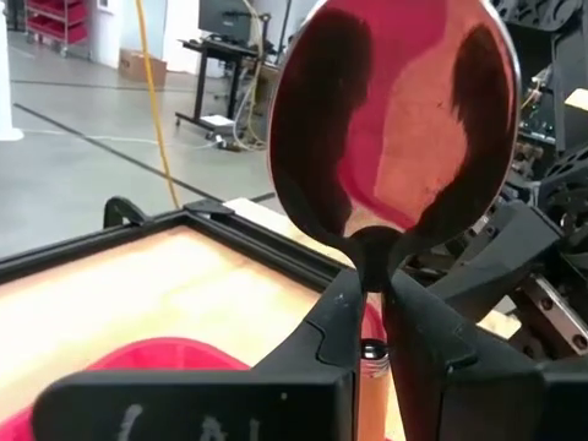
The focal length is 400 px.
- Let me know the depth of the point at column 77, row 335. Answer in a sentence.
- The z-distance from the camera to the point at column 77, row 335 is 15.7 inches.
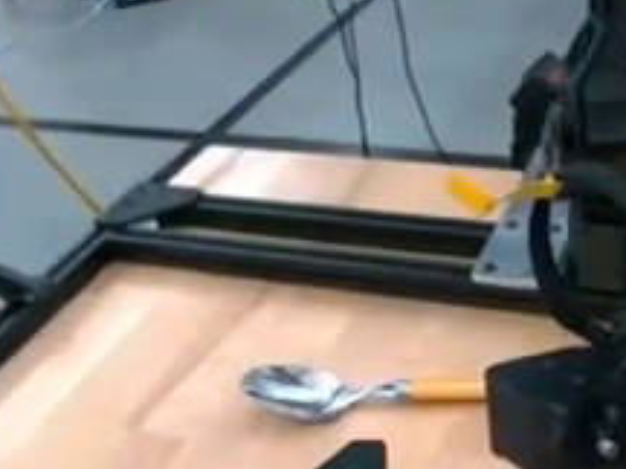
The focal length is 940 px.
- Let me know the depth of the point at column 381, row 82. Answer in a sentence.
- The z-distance from the camera to the point at column 381, row 82 is 125.7 inches.
